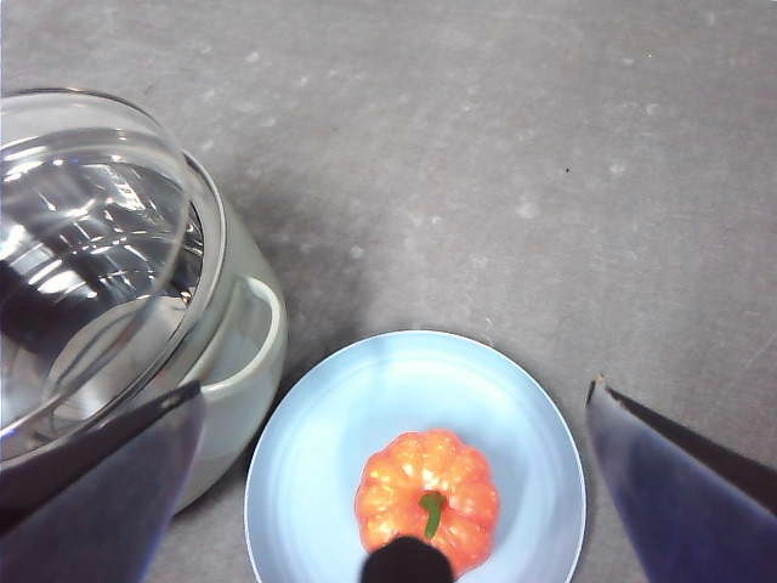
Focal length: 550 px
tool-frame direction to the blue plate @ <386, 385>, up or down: down
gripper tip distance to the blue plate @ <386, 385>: 24.9 cm
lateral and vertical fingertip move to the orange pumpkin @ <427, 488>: right: 1.6 cm, down: 13.1 cm
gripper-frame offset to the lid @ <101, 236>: left: 21.0 cm, down: 3.3 cm, forward: 26.3 cm
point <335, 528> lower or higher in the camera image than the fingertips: lower
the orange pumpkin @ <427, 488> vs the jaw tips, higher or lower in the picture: lower
